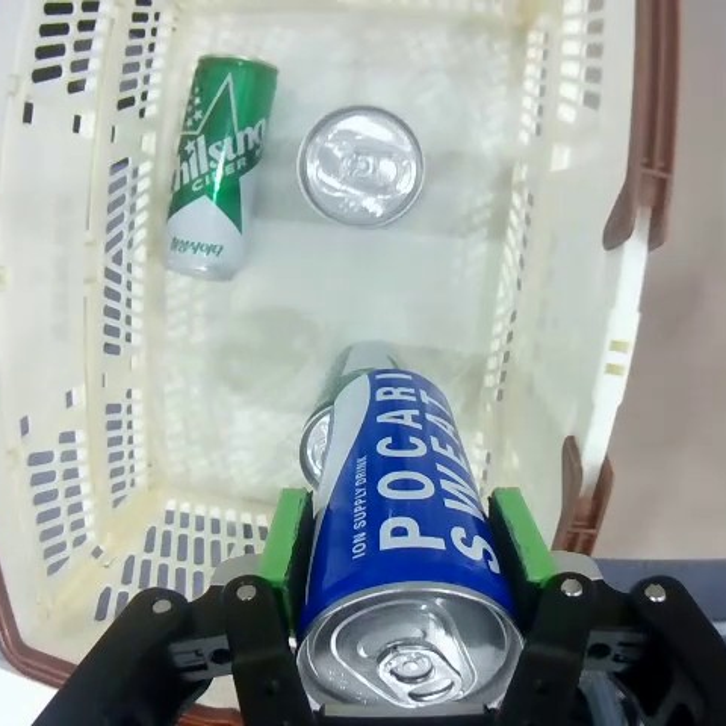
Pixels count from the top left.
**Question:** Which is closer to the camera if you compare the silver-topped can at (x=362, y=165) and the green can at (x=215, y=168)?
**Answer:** Looking at the silver-topped can at (x=362, y=165) and the green can at (x=215, y=168), what sits nearer the lens is the silver-topped can.

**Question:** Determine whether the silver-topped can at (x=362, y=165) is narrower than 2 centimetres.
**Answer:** no

